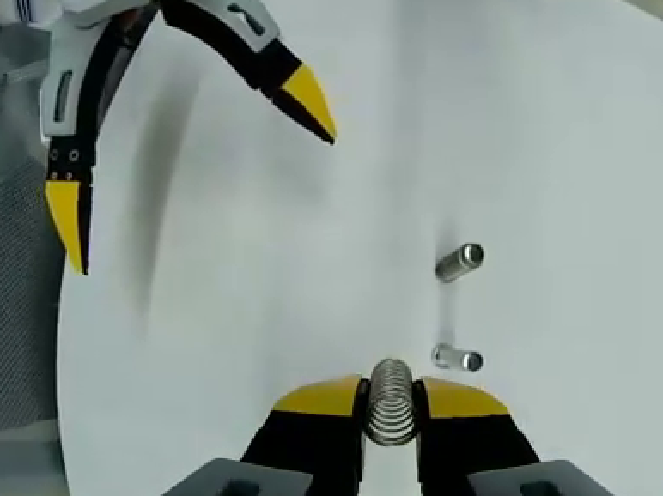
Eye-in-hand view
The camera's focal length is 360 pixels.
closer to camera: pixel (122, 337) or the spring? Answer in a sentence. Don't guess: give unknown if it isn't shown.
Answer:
The closer one is the spring.
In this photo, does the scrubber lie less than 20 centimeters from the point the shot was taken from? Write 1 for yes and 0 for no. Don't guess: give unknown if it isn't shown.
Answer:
unknown
